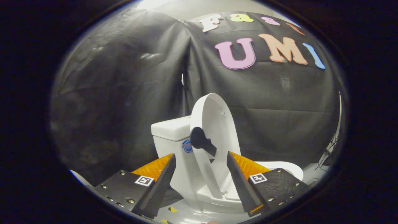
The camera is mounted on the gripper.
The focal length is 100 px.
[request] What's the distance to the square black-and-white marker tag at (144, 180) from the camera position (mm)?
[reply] about 63 millimetres
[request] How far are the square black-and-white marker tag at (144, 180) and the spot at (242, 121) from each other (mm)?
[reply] about 744 millimetres
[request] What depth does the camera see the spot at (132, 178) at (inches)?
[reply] about 2.4 inches
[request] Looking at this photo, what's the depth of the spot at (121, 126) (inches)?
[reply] about 17.3 inches
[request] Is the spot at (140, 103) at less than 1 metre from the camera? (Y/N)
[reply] Y
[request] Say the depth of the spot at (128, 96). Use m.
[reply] about 0.460 metres
